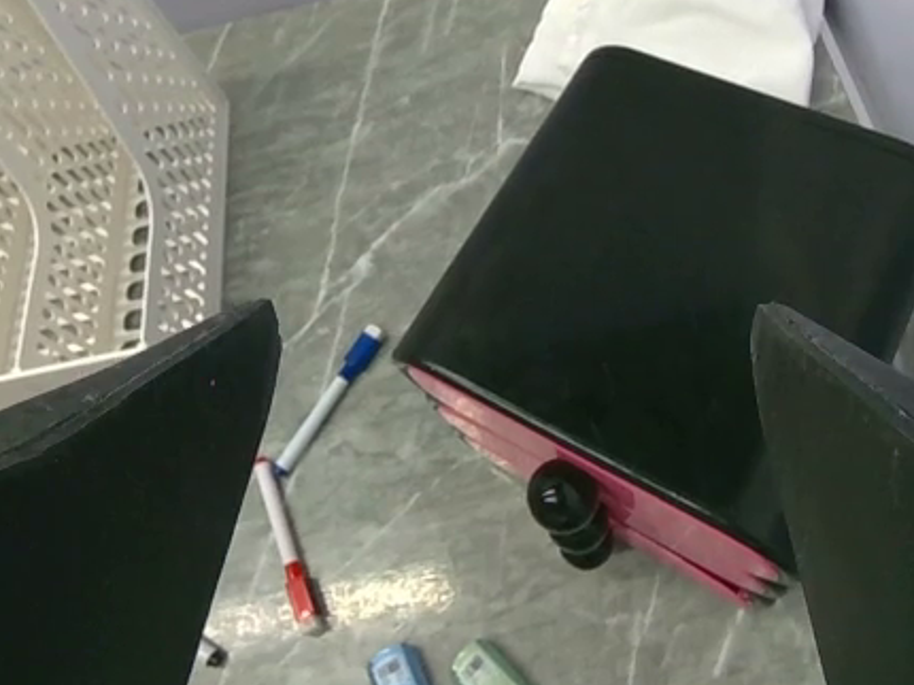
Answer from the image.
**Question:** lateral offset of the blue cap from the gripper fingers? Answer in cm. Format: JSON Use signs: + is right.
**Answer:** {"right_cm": -11.0}

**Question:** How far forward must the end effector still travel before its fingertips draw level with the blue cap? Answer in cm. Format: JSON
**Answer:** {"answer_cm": 21.2}

